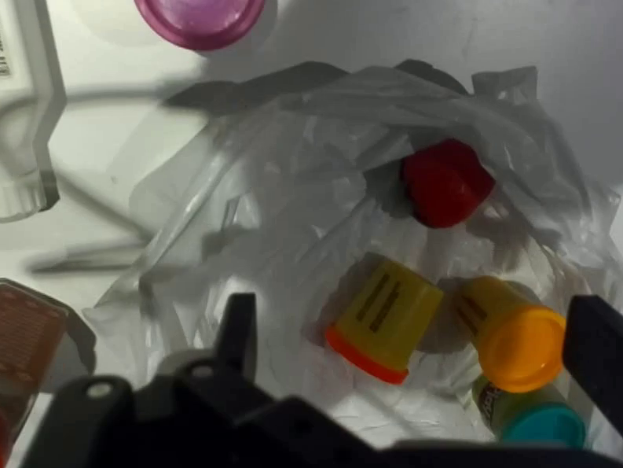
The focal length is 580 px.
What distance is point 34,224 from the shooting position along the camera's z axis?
0.292 metres

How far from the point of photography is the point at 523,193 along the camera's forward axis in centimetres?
26.2

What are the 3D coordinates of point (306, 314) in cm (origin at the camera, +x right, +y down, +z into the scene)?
(-0.3, 4.6, 33.2)

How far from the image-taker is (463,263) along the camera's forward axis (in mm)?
344

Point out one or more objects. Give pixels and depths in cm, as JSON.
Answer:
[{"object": "upright orange-lidded tub", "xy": [520, 345], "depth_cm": 31.0}, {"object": "teal-lidded tub", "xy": [544, 423], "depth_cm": 33.5}]

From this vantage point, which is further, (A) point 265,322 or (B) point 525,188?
(A) point 265,322

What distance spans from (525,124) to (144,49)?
176mm

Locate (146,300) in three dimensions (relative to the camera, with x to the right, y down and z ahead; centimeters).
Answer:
(-6.8, 2.8, 23.8)

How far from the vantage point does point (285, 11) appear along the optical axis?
27.5 centimetres

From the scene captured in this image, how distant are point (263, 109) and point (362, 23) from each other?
88 mm

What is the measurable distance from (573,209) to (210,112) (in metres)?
0.180

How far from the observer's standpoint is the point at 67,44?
0.864 feet

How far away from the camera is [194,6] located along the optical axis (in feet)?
0.715

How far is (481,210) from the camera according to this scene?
1.086 feet

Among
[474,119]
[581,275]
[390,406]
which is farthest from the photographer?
[390,406]

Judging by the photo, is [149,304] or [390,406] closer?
[149,304]

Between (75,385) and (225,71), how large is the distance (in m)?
0.204

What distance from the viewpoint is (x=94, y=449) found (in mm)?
91
